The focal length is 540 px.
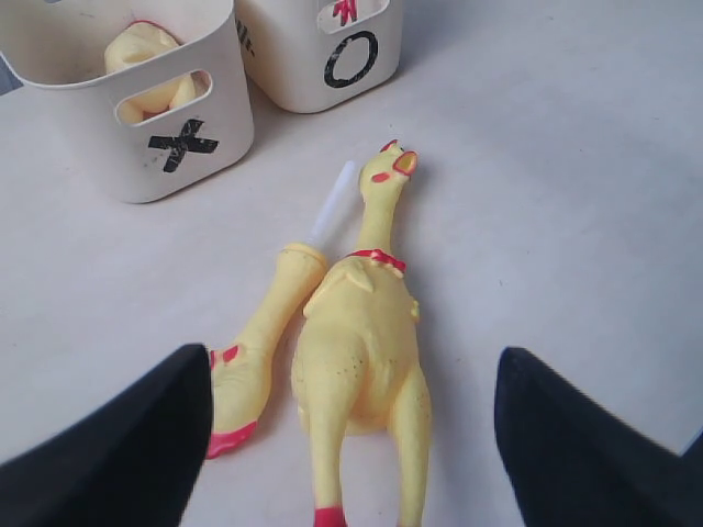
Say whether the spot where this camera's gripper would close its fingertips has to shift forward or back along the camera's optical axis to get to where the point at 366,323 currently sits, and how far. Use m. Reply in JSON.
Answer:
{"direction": "forward", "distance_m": 0.231}

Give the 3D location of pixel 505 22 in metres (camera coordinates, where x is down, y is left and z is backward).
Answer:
(-0.264, -0.189, -0.665)

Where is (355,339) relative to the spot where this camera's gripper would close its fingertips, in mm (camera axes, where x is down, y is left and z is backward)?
(32, -1, -220)

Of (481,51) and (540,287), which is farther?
(481,51)

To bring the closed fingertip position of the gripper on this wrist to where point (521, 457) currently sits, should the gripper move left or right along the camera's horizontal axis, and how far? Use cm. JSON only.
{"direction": "right", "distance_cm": 3.1}

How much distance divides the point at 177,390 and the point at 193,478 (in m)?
0.024

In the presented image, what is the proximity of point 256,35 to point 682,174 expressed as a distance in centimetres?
41.3

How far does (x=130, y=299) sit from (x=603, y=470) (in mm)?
434

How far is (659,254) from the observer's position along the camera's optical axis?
44.8cm

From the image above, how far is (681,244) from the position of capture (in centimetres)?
45.3

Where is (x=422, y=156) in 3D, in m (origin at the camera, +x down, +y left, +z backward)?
(-0.081, -0.071, -0.533)

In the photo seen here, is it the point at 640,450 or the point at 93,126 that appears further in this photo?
the point at 93,126

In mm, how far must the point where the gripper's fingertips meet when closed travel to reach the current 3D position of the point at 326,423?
191

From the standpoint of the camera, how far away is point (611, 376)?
0.388 meters

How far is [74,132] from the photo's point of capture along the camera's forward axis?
0.429 meters

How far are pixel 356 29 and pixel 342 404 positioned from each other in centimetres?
36.9

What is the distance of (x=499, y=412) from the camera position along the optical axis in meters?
0.116

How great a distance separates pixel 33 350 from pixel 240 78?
0.908 ft

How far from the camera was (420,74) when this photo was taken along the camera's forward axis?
0.612 m

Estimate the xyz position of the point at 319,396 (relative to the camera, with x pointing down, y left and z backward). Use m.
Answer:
(0.091, 0.018, -0.314)

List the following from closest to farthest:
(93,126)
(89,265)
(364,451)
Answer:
(364,451), (93,126), (89,265)

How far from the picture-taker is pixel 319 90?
55.5 cm

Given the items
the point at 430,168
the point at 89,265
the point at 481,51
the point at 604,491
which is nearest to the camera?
the point at 604,491

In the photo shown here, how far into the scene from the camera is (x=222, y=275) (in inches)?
18.08

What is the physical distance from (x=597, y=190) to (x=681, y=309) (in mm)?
127

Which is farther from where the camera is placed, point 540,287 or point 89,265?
point 89,265

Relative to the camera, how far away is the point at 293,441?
0.373 meters
